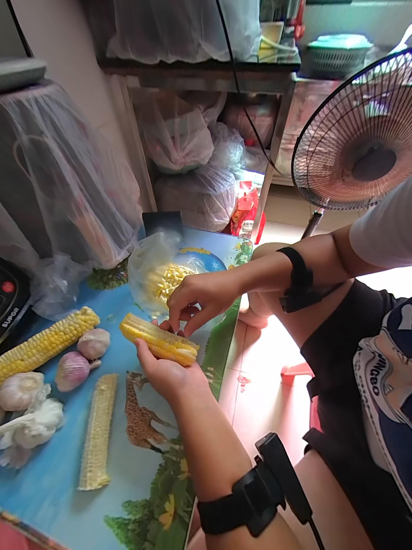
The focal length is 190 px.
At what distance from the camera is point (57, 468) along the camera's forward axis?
26.4 cm

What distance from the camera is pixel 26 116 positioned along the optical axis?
10.72 inches

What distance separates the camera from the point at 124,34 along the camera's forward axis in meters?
0.458

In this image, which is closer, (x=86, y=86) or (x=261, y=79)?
(x=261, y=79)

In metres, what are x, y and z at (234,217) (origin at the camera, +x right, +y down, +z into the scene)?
(0.151, -0.309, 1.032)

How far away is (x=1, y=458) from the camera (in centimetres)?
25.6

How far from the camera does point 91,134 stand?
0.369 m

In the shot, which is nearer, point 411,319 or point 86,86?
point 411,319

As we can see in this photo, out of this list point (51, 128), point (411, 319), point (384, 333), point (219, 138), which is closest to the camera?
point (411, 319)

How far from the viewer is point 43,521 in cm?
23.5

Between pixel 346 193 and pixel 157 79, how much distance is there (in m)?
0.618

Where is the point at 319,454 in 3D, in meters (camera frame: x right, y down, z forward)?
(0.190, 0.300, 0.323)

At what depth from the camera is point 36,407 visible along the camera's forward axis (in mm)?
274

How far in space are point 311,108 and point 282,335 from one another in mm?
1400

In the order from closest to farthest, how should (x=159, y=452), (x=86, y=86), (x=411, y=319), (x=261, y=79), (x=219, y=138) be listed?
1. (x=411, y=319)
2. (x=159, y=452)
3. (x=261, y=79)
4. (x=86, y=86)
5. (x=219, y=138)

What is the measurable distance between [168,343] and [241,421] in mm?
569

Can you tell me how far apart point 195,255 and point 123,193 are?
233mm

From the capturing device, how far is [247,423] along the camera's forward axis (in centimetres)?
65.9

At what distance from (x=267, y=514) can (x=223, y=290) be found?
23.5 cm

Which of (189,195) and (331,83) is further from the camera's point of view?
(331,83)

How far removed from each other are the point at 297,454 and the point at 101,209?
2.870ft

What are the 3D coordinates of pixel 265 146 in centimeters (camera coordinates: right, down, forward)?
(41.6, -90.2, 135.5)

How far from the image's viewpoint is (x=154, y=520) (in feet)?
0.769
